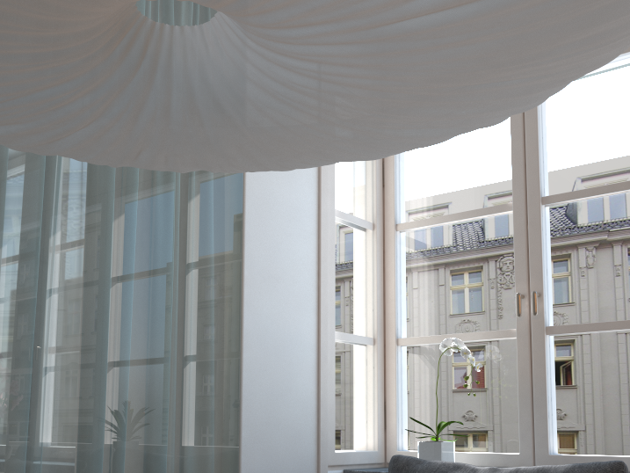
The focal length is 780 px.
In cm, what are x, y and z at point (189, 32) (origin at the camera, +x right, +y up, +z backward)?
(-18, 29, -115)

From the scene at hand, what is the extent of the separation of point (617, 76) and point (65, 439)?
28909 mm

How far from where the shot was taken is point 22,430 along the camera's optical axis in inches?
80.1

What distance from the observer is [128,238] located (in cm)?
244

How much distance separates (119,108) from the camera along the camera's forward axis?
1.21 metres

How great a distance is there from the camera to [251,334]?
2.82 m

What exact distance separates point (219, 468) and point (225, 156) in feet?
4.98

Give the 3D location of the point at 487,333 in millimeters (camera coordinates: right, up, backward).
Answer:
(720, -405, -3236)

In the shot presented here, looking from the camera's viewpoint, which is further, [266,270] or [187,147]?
[266,270]

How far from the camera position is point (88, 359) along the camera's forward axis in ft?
7.36

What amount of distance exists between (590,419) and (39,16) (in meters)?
61.4

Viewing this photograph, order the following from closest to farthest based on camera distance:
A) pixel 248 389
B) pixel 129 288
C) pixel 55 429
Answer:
pixel 55 429 < pixel 129 288 < pixel 248 389

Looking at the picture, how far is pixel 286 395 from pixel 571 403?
59.8 meters

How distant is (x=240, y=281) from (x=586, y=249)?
199 ft

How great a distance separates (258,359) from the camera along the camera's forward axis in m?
2.83

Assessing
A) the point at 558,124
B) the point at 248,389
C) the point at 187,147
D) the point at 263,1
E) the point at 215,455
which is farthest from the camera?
the point at 558,124

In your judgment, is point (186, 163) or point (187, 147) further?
point (186, 163)

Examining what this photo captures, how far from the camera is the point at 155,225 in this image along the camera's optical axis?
254cm

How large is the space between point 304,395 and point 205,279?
26.5 inches

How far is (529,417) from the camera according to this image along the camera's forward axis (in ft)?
9.96

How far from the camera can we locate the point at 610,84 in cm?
2824

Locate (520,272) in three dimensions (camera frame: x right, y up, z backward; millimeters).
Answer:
(838, -147, -3192)

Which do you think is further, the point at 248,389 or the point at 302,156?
the point at 248,389
